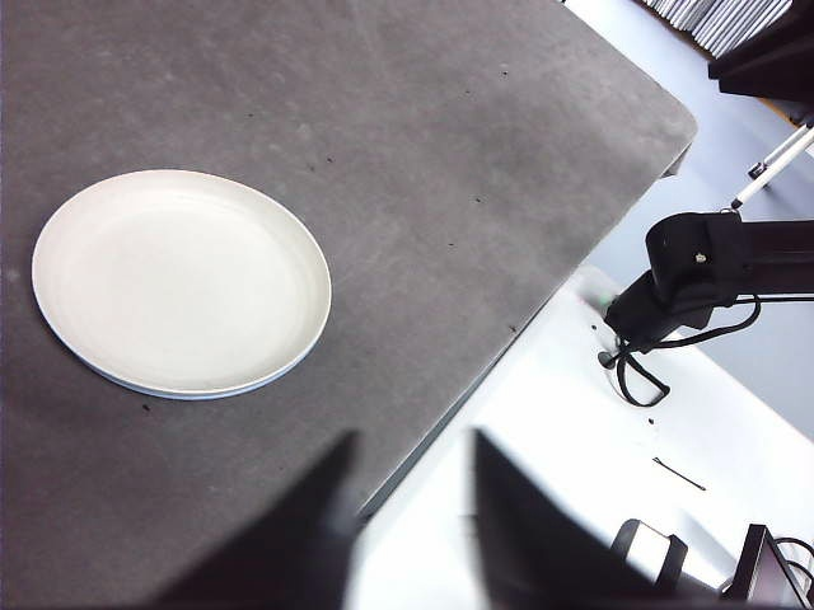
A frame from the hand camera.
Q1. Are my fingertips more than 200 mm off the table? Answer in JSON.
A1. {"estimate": true}

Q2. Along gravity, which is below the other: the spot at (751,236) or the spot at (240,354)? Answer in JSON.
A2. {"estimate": "spot at (240,354)"}

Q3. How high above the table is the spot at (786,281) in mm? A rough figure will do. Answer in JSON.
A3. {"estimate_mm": 163}

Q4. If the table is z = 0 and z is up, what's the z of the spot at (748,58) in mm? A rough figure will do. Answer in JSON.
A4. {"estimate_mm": 266}

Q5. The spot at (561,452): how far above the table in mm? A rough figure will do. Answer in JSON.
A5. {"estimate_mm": 0}

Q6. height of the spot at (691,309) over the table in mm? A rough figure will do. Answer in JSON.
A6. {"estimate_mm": 93}

